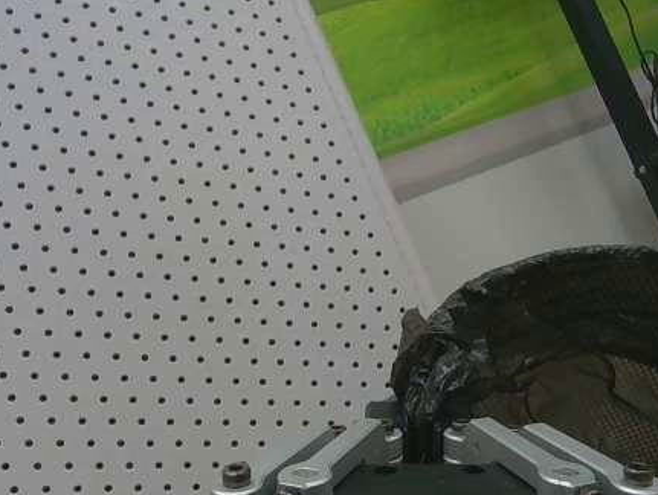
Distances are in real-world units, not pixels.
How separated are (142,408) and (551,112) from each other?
3.227 feet

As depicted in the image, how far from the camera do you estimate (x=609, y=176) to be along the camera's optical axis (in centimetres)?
112.5

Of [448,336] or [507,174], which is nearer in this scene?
[448,336]

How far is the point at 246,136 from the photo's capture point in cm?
45.8

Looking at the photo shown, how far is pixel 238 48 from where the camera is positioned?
1.553 ft

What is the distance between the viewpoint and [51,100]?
0.440 meters

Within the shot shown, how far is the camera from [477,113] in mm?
1100

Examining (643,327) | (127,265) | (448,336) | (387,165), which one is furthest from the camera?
(387,165)

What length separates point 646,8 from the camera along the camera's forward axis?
4.020ft

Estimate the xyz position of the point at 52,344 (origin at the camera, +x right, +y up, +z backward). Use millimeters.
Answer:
(-179, -64, -404)

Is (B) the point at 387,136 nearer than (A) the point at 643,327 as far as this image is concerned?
No

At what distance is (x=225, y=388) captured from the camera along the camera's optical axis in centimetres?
41.5

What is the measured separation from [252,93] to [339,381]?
0.225 meters

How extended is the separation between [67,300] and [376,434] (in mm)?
290

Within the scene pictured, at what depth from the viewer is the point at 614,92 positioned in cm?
100.9

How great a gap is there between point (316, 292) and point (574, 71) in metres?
0.953

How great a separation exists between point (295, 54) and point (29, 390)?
0.305 m

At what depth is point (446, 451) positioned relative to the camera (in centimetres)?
20.1

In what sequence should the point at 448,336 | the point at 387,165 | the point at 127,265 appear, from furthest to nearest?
the point at 387,165 > the point at 127,265 > the point at 448,336

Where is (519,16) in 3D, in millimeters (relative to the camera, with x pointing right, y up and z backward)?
(375, 454, -1165)

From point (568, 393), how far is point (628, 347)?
1.58 inches

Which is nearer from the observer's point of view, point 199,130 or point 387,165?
point 199,130

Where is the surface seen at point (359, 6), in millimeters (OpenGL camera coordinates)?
(57, 434, -1103)
